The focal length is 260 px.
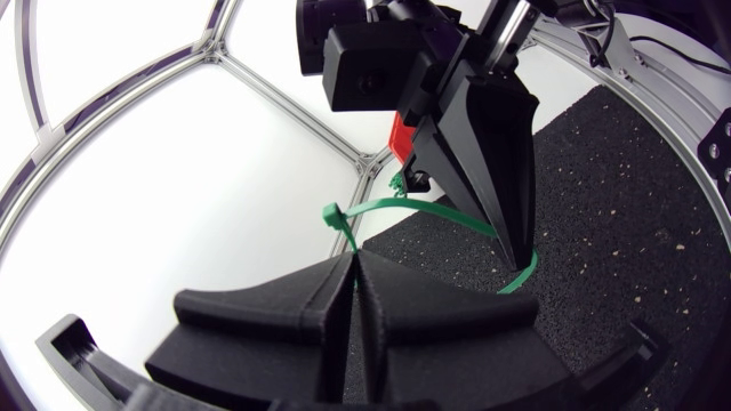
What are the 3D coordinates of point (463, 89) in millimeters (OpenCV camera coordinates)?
(52, -46, 111)

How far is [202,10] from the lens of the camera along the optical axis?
57.4 centimetres

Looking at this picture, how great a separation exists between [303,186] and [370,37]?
653mm

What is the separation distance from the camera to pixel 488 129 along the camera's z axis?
124 mm

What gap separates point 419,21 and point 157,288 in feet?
1.970

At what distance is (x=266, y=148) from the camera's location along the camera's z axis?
744mm

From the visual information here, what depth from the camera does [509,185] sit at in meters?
0.116

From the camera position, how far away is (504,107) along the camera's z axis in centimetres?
11.6

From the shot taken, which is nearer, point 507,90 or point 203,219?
point 507,90

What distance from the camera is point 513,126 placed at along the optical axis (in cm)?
12.5

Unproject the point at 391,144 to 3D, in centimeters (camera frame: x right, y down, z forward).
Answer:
(7.6, -8.7, 53.3)

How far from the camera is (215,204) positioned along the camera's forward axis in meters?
0.564

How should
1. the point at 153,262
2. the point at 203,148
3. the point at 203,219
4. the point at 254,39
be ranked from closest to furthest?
the point at 153,262, the point at 203,219, the point at 203,148, the point at 254,39

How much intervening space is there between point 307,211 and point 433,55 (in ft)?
2.087

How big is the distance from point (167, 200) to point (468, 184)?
614 millimetres

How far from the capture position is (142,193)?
45.1 cm

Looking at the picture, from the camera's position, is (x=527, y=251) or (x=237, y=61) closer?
(x=527, y=251)

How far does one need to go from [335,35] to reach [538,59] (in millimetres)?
552

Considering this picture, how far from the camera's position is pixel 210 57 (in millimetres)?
739

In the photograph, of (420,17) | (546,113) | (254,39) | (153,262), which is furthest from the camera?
(254,39)

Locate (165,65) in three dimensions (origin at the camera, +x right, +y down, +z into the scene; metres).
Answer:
(-0.618, -0.393, 0.607)

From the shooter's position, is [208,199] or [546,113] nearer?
[546,113]
